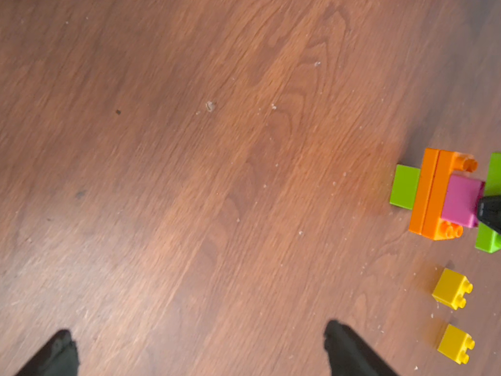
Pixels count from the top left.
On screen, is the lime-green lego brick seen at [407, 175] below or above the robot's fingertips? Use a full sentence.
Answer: In the photo, the lime-green lego brick seen at [407, 175] is above the robot's fingertips.
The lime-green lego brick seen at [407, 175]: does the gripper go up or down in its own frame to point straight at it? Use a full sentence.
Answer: For pointing at the lime-green lego brick seen at [407, 175], the required vertical shift in the tool frame is down.
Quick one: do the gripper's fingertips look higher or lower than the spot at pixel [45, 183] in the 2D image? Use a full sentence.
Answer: The gripper's fingertips are lower in the 2D image.
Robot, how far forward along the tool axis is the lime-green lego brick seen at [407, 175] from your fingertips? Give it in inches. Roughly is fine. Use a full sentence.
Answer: The approach-axis offset between the TCP and the lime-green lego brick seen at [407, 175] is 7 in.
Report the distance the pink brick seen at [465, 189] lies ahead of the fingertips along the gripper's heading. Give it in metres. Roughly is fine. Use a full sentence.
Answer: To be level with the pink brick seen at [465, 189], the gripper must still advance 0.14 m.
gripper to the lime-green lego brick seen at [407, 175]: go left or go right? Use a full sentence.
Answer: The side of the gripper that the lime-green lego brick seen at [407, 175] is on is the right.
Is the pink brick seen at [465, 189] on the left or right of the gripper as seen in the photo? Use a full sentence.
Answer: For alignment with the pink brick seen at [465, 189], the direction of travel is right.
